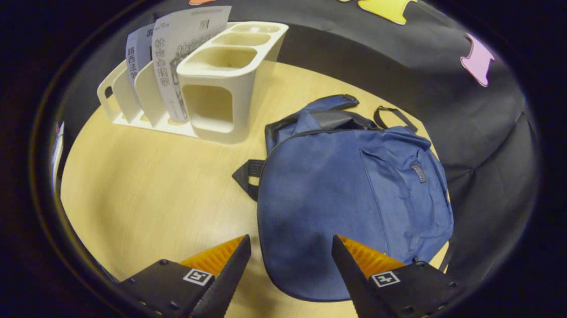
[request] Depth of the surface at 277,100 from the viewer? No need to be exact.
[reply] 40cm from the camera.
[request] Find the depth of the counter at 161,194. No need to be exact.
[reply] 23cm from the camera.
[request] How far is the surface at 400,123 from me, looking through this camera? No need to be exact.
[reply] 47cm or so.
